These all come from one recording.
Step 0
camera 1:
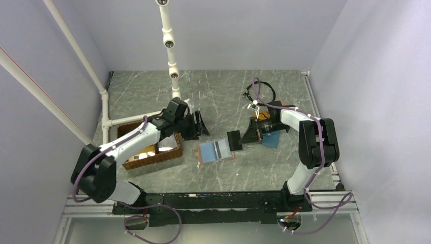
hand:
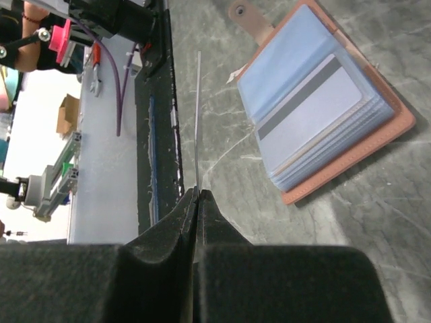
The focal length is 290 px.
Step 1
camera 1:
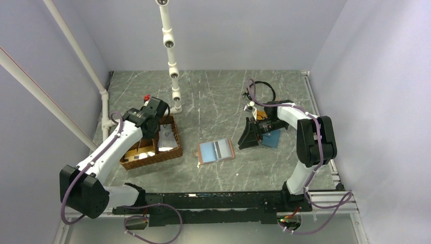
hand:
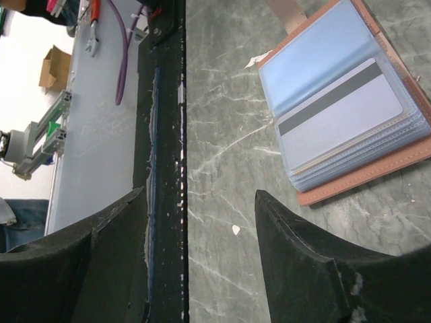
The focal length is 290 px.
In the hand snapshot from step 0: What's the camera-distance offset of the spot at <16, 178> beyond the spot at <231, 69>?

66.8 cm

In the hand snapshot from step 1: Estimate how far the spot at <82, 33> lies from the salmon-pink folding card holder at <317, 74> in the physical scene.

86.1 cm

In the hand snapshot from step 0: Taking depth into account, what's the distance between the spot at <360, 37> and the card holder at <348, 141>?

8.6 cm

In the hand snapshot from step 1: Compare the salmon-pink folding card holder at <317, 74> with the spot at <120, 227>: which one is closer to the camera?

the spot at <120, 227>

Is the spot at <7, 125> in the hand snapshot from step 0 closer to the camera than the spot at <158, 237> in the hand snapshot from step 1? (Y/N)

N

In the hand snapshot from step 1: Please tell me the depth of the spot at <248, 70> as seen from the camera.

31.7 cm

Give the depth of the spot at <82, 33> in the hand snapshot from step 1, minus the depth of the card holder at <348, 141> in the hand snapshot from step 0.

68.3 cm

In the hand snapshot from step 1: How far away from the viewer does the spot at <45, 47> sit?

265.0 cm

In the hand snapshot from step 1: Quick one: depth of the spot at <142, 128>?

45.6 cm

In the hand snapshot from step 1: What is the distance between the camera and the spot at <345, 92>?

21.4 cm

